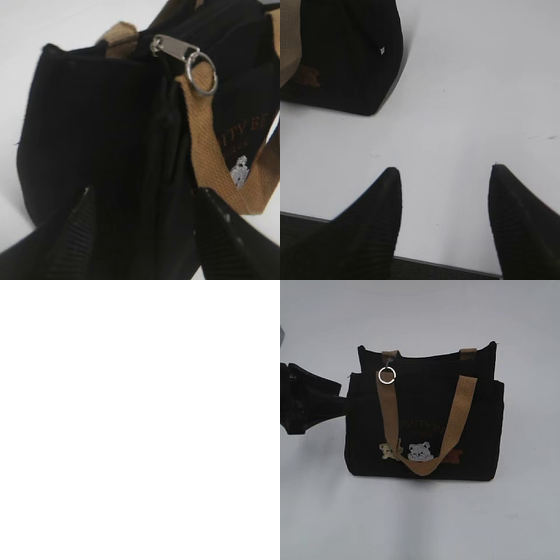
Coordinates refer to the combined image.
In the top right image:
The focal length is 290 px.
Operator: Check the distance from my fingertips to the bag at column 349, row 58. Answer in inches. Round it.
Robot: 11 inches
